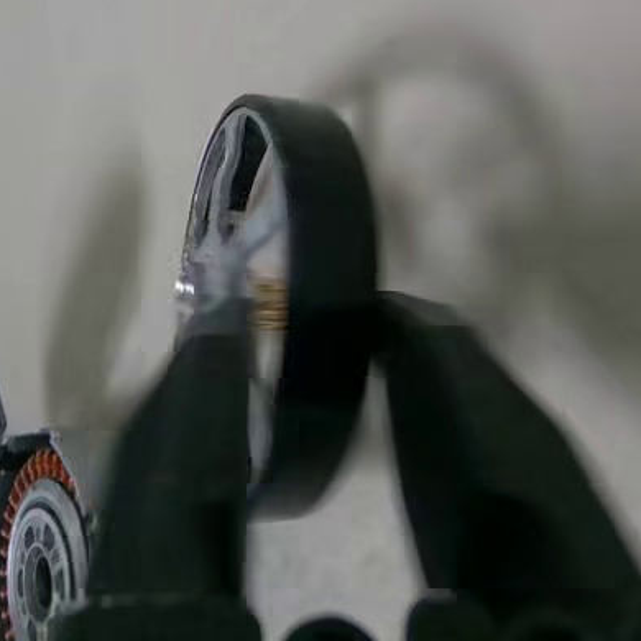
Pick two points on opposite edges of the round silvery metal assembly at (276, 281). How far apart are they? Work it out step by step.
Physical span ≈ 6.9 cm
Edge pixels: (257, 506), (292, 100)
Span in pixels = √((292 - 257)² + (506 - 100)²) = 408 px
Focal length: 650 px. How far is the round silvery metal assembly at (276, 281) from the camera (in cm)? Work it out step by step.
Distance = focal length · physical span / span in pixels = 650 · 6.9 / 408 = 11.0 cm
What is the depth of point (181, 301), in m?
0.134
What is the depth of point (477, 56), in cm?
13.7
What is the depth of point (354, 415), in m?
0.097
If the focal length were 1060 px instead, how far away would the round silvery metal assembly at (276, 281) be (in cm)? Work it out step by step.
Distance = focal length · physical span / span in pixels = 1060 · 6.9 / 408 = 17.9 cm
